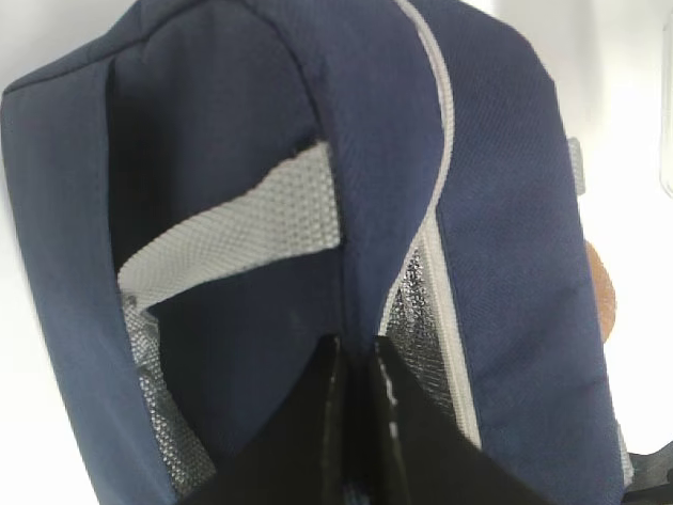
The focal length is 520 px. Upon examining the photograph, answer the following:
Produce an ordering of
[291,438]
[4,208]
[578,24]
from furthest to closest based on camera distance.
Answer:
[578,24], [4,208], [291,438]

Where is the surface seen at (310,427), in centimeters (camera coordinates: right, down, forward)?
(-0.4, 2.9, 8.7)

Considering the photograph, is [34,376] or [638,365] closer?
[34,376]

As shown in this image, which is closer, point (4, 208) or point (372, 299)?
point (372, 299)

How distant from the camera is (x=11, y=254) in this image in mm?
290

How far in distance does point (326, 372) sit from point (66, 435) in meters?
0.267

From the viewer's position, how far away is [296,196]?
0.103 m

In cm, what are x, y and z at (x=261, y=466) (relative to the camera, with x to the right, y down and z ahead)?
(-1.1, 3.0, 7.6)

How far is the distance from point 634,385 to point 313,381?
51.0cm

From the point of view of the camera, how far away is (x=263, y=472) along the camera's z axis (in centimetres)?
7.5

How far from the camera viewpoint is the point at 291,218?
0.105 meters

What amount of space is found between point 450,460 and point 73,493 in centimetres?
31.0

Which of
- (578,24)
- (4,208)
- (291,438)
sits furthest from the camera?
(578,24)

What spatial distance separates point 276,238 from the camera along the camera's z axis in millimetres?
108

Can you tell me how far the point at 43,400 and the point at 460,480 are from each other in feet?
0.979

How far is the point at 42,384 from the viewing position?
30.2 centimetres

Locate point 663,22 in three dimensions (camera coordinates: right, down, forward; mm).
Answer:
(308, -216, 490)

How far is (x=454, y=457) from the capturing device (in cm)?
7.8

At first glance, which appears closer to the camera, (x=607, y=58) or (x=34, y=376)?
(x=34, y=376)

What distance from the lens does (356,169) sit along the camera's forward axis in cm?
10.2

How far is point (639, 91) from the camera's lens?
1.585 feet

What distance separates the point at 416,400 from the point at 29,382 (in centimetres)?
28.0

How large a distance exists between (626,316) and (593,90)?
211mm
